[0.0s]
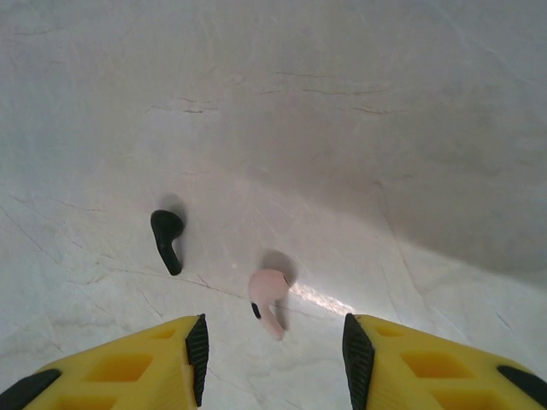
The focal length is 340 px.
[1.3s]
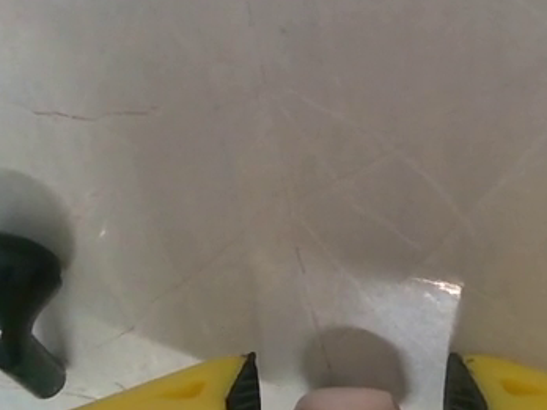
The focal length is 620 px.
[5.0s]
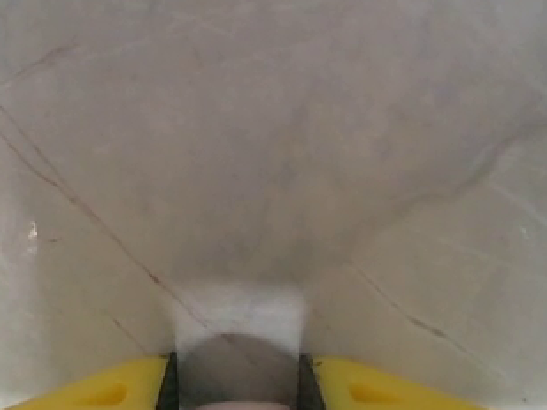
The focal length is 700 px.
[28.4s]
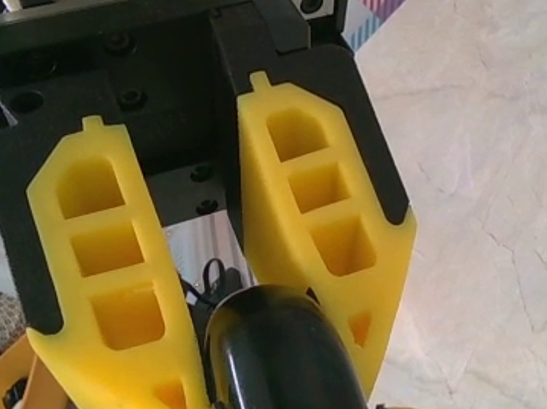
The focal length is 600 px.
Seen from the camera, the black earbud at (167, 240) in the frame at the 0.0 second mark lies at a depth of 15.2 cm.
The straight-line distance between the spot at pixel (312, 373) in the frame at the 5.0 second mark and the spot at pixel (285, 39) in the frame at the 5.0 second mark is 3.9 cm.
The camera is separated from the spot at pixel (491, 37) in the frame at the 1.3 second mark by 6.7 cm.
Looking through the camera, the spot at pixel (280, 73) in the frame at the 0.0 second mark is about 12.3 cm away.
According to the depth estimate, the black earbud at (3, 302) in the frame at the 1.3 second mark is 9.2 cm from the camera.
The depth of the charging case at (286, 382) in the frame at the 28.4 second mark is 8.1 cm.
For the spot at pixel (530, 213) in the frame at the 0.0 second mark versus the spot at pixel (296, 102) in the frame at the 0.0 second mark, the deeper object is the spot at pixel (296, 102) in the frame at the 0.0 second mark.
